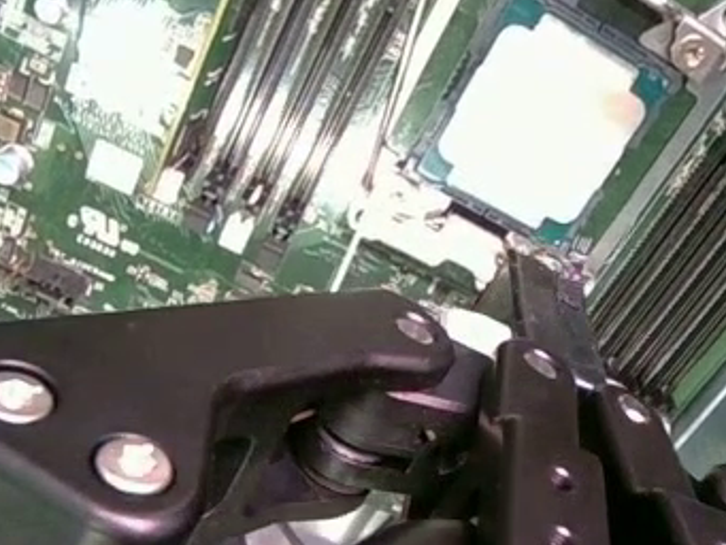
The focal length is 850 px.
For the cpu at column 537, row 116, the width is 4 cm.
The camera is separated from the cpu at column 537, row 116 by 21 cm.
